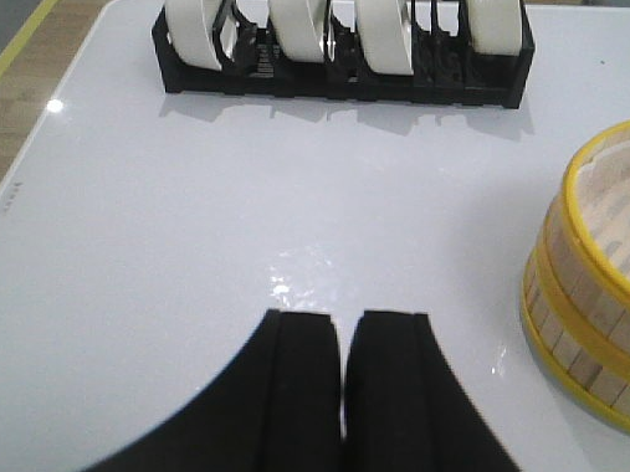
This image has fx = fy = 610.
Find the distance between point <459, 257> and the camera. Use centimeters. Along the camera's viewing axis, point <459, 257> is 53.7 cm out.
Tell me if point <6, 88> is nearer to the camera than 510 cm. Yes.
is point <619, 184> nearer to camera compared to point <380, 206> Yes.
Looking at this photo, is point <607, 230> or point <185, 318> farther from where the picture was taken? In terms of distance to the camera, between point <607, 230> and point <185, 318> the larger belongs to point <185, 318>.
